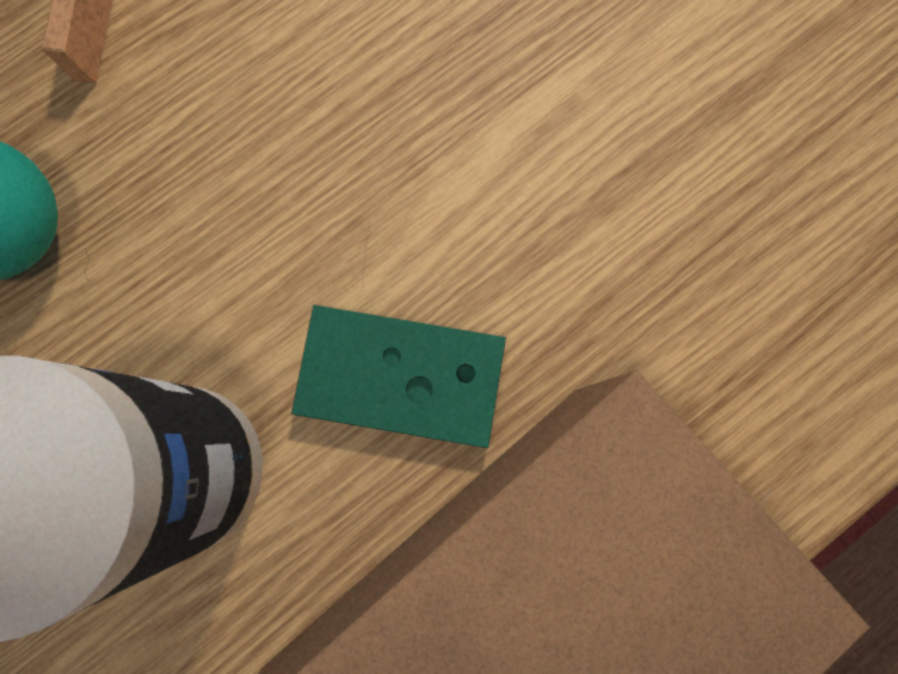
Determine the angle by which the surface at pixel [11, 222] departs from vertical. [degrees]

26

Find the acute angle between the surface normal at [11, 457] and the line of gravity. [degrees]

58

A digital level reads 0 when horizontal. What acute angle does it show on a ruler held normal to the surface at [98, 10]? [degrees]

0

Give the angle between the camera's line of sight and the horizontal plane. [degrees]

82

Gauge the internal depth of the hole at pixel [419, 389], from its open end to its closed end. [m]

0.004

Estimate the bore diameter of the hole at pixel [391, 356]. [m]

0.007

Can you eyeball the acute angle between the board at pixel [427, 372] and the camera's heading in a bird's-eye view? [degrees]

81

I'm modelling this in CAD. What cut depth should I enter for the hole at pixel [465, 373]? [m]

0.008

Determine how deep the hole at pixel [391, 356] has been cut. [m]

0.003

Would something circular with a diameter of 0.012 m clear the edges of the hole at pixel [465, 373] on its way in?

no

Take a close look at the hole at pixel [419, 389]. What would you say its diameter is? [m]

0.011

